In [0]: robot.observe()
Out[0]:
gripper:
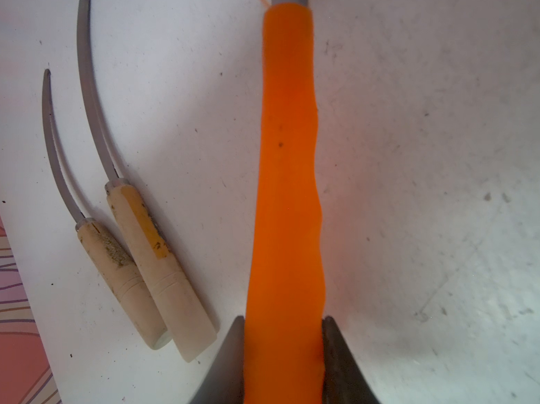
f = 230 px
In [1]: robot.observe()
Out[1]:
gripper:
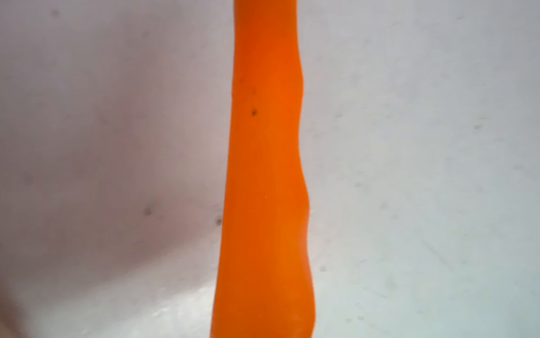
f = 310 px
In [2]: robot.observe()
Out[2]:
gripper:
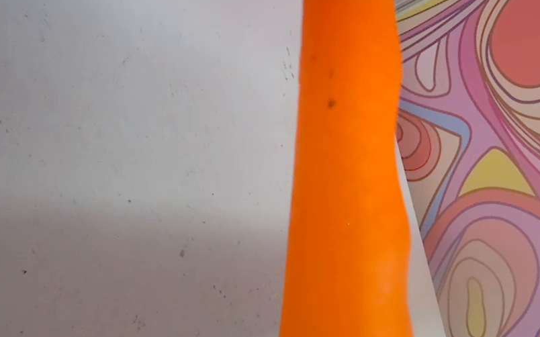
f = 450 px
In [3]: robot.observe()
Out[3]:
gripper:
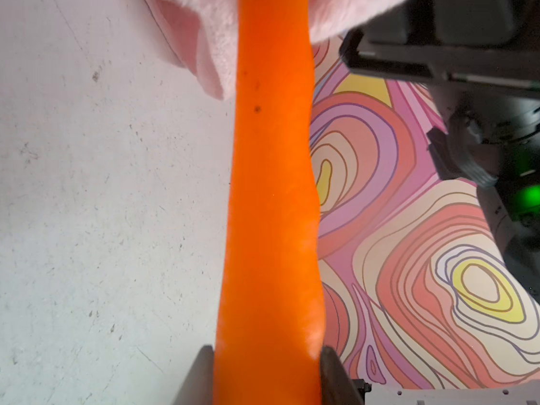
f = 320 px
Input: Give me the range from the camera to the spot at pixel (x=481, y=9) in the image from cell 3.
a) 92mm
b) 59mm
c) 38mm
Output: a
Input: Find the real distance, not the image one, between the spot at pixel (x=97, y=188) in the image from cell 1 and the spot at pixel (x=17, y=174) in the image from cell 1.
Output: 27mm
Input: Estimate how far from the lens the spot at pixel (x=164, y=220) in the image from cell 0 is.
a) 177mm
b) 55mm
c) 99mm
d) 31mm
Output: a
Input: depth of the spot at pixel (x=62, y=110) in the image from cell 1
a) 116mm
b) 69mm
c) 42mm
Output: a
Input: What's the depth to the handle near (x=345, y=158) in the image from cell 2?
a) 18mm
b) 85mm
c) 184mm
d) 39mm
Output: b
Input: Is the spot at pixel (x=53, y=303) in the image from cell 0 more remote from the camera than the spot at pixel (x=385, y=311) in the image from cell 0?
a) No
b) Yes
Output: b
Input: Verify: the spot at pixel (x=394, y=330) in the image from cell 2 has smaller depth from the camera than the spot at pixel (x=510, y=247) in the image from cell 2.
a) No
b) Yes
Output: b
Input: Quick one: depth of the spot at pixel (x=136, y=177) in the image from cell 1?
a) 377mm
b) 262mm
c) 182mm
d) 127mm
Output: d
